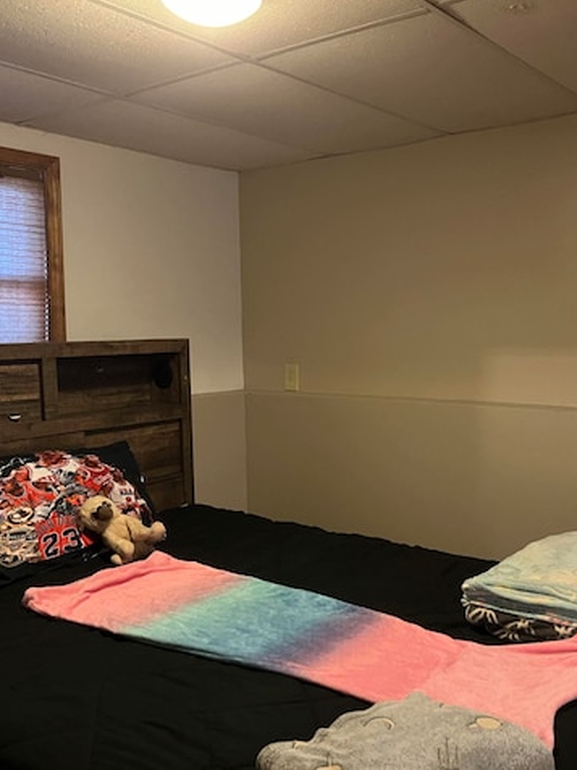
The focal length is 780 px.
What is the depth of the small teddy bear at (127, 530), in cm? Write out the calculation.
Endpoints: (77, 512), (155, 548)
Actual size ≈ 26.1 cm
Size in pixels = √((155 - 77)² + (548 - 512)²) = 86 px
Distance from the camera = focal length × actual size / size in pixels = 780 × 26.1 / 86 = 236.7 cm
